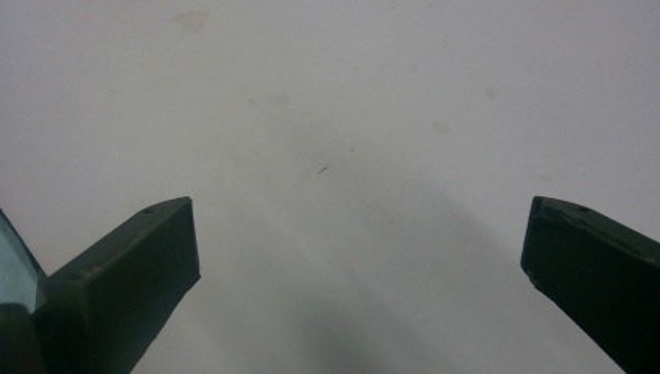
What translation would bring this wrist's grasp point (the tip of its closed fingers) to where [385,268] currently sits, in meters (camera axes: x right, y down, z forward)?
(0.016, 0.030, 0.039)

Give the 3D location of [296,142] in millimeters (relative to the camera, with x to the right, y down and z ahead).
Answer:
(-17, -23, 180)

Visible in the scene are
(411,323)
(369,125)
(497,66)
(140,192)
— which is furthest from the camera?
(497,66)

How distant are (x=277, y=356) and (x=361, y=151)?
10.4 cm

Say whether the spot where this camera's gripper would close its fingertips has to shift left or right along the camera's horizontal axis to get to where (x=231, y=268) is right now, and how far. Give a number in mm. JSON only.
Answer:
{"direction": "left", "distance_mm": 52}

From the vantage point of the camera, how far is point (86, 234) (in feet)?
0.502

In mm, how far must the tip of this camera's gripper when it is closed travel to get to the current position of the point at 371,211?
53

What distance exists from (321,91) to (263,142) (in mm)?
47

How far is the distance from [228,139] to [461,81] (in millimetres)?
142

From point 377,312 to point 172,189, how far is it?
0.112m

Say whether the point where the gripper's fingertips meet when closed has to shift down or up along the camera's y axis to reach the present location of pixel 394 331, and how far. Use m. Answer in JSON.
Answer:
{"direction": "down", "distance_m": 0.053}

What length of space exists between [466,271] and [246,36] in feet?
0.613

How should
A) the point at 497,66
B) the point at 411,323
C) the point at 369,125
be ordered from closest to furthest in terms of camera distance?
the point at 411,323 < the point at 369,125 < the point at 497,66

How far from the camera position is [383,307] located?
0.472 ft

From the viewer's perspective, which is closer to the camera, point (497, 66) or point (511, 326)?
point (511, 326)

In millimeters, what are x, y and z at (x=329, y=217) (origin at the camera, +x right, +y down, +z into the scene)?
(0, 15, 162)

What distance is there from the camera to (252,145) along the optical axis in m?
0.178

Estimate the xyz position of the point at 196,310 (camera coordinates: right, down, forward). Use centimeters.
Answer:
(-5.5, 5.2, 14.0)

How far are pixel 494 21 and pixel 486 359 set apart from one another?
0.213 m

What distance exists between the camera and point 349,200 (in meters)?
0.166

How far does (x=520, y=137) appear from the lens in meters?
0.188

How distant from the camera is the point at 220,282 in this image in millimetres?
146

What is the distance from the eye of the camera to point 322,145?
0.590ft

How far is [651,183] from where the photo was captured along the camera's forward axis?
0.178 m

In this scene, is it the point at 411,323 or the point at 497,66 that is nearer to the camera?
the point at 411,323

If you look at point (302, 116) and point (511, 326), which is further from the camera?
point (302, 116)

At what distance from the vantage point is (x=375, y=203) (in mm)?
166
